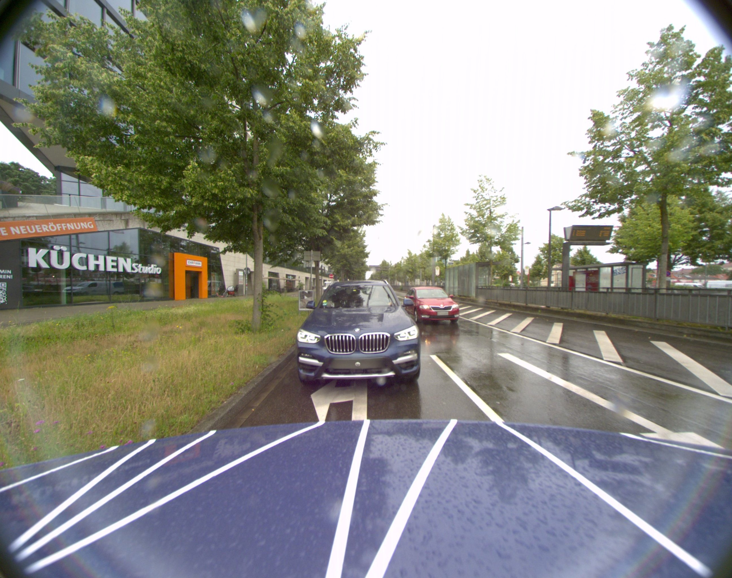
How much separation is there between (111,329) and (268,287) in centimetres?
3673

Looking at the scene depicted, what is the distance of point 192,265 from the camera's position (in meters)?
23.3

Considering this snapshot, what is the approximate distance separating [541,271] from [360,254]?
33874 mm

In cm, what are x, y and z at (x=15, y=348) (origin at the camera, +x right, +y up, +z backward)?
(-706, -113, -516)

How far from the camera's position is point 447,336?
8.09 metres

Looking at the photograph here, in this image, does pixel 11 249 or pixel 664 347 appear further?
pixel 11 249

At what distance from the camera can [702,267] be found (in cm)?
2598

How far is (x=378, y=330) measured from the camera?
3.74 meters

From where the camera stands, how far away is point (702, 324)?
618 centimetres

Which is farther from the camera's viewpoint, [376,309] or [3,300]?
[3,300]

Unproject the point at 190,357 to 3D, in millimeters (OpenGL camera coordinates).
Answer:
(-3368, -1248, -4893)

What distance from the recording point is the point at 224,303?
16479mm

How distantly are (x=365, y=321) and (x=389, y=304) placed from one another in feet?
2.98

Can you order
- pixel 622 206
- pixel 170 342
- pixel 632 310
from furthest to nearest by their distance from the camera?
pixel 622 206 > pixel 632 310 > pixel 170 342

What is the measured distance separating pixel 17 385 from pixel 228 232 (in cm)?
466

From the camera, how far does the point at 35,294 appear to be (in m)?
17.7

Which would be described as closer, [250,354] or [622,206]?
[250,354]

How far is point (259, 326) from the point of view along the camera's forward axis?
7.19 metres

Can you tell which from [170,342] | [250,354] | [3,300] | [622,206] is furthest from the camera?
[3,300]

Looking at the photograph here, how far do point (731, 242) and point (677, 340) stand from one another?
1108 inches

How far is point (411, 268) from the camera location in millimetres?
46420

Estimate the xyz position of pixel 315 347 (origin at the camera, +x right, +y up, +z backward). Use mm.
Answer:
(-669, -724, -3336)

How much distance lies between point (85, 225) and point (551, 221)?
24807mm
